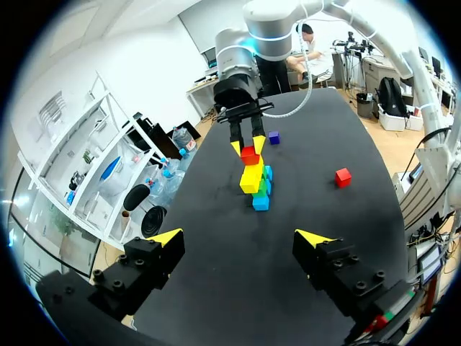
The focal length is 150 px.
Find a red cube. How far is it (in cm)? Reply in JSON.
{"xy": [248, 155], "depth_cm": 30.8}
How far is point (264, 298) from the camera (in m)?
0.21
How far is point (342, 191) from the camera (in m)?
0.29
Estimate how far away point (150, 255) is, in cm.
6.2
